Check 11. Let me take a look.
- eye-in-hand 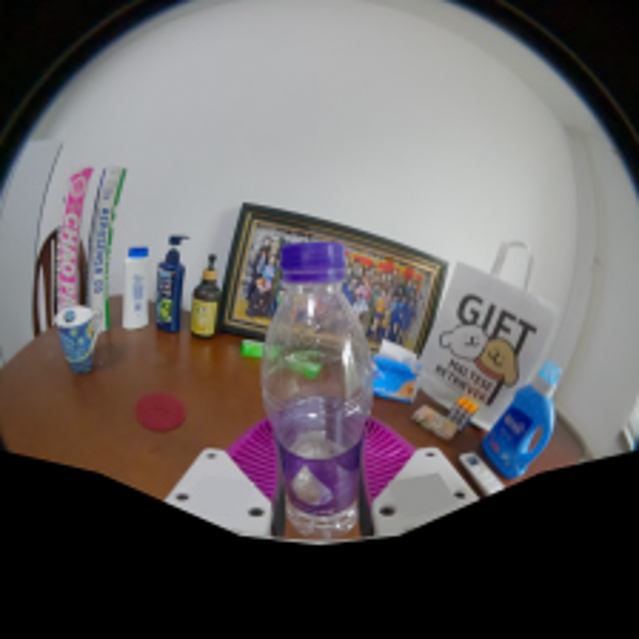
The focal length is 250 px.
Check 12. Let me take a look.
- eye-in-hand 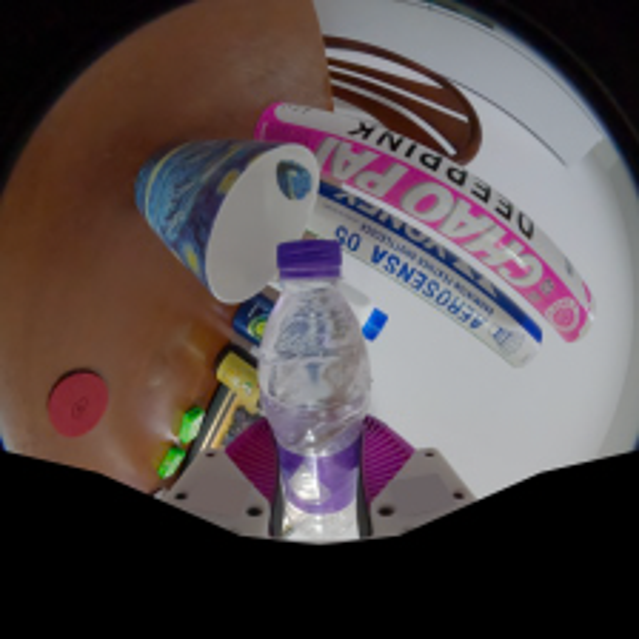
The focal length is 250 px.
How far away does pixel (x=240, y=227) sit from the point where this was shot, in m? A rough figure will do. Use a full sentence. Judging by eye, pixel (x=240, y=227) is 0.13 metres from the camera.
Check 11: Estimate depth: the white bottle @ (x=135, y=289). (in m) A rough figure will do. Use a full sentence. The camera's distance to the white bottle @ (x=135, y=289) comes out to 0.47 metres.
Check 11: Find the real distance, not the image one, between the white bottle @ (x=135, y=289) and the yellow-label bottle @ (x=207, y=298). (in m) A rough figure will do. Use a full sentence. In the real scene, the white bottle @ (x=135, y=289) and the yellow-label bottle @ (x=207, y=298) are separated by 0.19 metres, point to point.
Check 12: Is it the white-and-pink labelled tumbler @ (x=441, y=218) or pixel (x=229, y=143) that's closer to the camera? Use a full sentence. Looking at the white-and-pink labelled tumbler @ (x=441, y=218) and pixel (x=229, y=143), the camera sits closer to pixel (x=229, y=143).
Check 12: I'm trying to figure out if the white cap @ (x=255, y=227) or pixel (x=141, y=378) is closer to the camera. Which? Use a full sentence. Between the white cap @ (x=255, y=227) and pixel (x=141, y=378), the one that comes first in depth is the white cap @ (x=255, y=227).
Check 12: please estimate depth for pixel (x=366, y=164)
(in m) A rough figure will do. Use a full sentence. Pixel (x=366, y=164) lies at roughly 0.17 metres from the camera.
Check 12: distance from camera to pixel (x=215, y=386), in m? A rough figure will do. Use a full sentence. Looking through the camera, pixel (x=215, y=386) is about 0.46 metres away.
